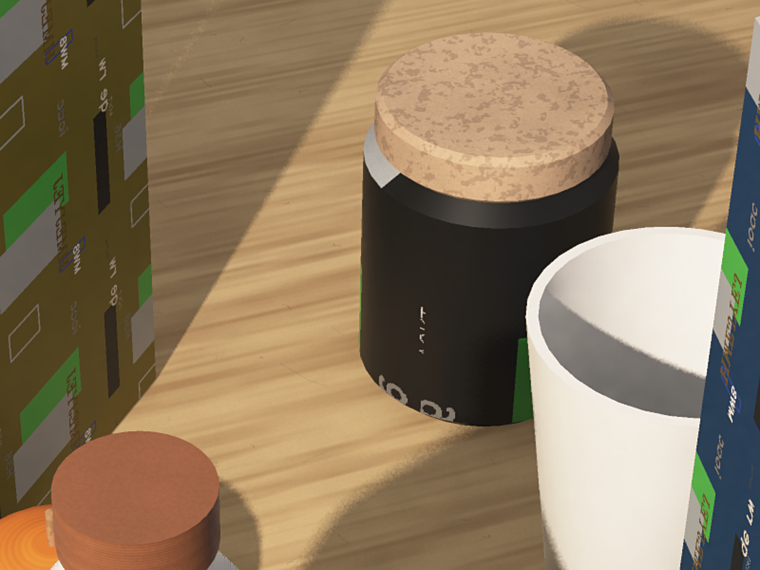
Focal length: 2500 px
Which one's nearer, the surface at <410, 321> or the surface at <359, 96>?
surface at <410, 321>
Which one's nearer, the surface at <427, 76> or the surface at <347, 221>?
surface at <427, 76>
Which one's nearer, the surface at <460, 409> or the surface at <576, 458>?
surface at <576, 458>
